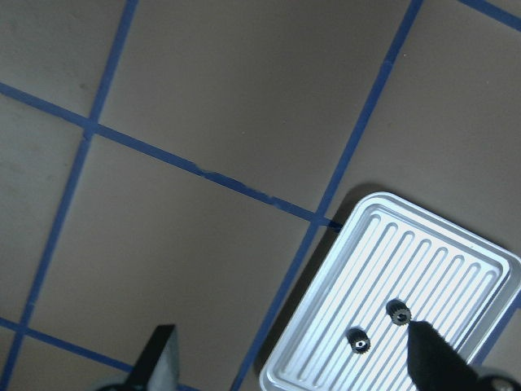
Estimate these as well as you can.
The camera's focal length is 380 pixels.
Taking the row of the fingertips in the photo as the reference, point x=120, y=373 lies below it.
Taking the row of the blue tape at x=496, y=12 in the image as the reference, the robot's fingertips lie below it.
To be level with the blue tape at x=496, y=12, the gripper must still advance 209 millimetres.
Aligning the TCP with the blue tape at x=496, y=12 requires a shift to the right.
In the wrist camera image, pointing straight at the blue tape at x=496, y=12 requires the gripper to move up.
